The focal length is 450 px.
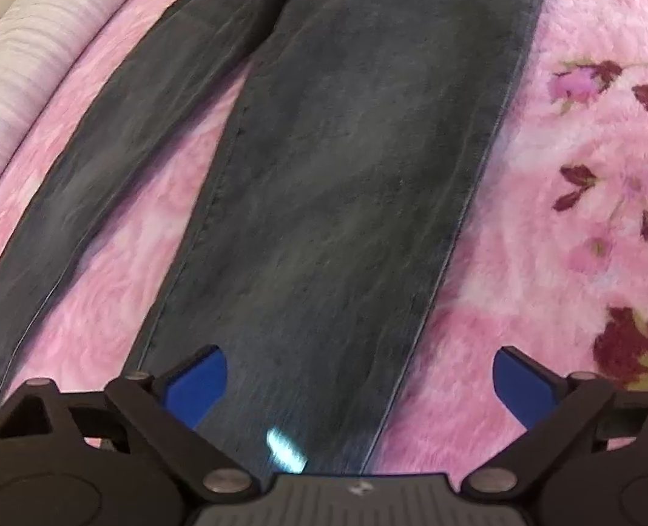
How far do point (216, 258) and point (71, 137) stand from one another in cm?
35.1

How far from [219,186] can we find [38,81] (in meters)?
0.557

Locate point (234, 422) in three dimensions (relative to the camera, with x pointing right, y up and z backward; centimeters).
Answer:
(-4.8, -8.4, -22.3)

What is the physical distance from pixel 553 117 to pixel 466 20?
101 millimetres

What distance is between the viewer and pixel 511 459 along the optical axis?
2.52 inches

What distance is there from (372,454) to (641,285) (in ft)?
0.457

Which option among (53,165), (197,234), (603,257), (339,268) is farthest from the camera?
(53,165)

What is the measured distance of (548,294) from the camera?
176 mm

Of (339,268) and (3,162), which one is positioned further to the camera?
(3,162)

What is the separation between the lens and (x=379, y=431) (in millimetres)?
186

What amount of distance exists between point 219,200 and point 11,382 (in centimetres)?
30.4

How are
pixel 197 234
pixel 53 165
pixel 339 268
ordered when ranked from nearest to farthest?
pixel 339 268
pixel 197 234
pixel 53 165

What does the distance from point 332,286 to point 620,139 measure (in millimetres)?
168

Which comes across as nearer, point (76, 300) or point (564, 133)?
point (564, 133)

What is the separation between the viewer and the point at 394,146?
9.68 inches

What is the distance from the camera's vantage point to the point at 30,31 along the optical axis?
58.0cm

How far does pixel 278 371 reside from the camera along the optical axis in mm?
222

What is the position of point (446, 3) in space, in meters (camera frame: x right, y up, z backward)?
(0.082, 0.182, -0.268)

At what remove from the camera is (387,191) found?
23.6 cm

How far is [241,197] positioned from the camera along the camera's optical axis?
0.945 ft

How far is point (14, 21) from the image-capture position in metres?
0.612

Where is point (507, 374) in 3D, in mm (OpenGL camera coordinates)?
(54, -34, -123)
